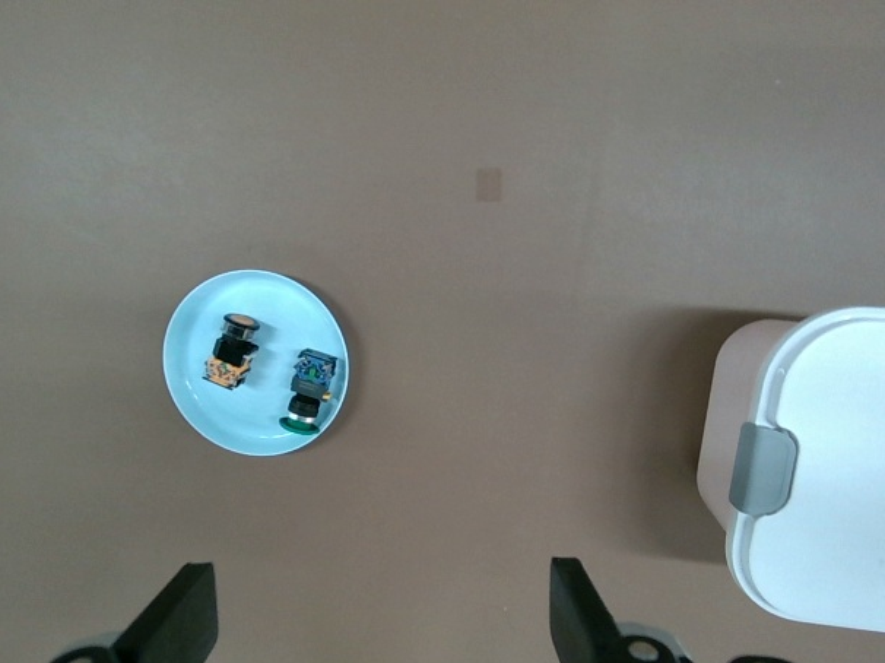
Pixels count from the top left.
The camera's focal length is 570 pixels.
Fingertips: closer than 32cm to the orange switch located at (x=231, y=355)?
No.
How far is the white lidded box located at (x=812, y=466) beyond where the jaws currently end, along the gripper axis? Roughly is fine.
Around 22cm.
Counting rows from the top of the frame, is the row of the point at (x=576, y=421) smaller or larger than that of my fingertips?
Smaller.
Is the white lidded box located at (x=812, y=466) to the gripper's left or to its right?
Right.
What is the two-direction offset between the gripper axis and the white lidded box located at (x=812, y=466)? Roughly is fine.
Right by 28cm and down by 3cm.
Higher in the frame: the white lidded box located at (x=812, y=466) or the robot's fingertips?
The white lidded box located at (x=812, y=466).
